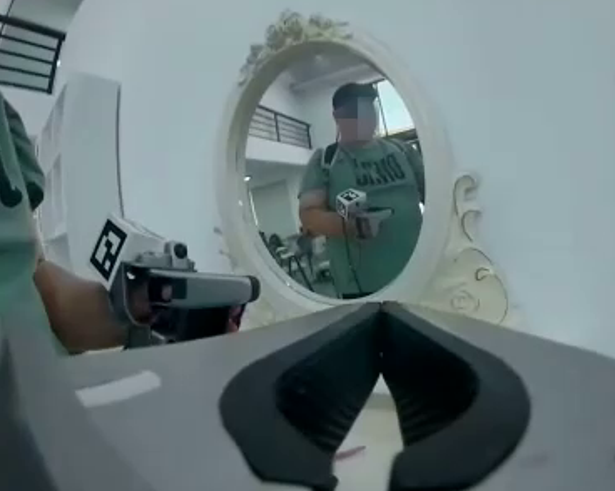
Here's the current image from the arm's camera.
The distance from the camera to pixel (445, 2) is twenty-seven centimetres.
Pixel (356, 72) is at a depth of forty-two centimetres.
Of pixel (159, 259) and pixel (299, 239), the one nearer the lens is pixel (159, 259).
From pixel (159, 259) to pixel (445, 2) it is sixty centimetres.
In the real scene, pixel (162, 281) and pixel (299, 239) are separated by thirty-eight centimetres, point to point.
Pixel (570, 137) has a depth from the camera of twenty-four centimetres.
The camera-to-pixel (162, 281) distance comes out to twenty-five centimetres.
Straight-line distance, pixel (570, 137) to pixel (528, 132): eight centimetres.
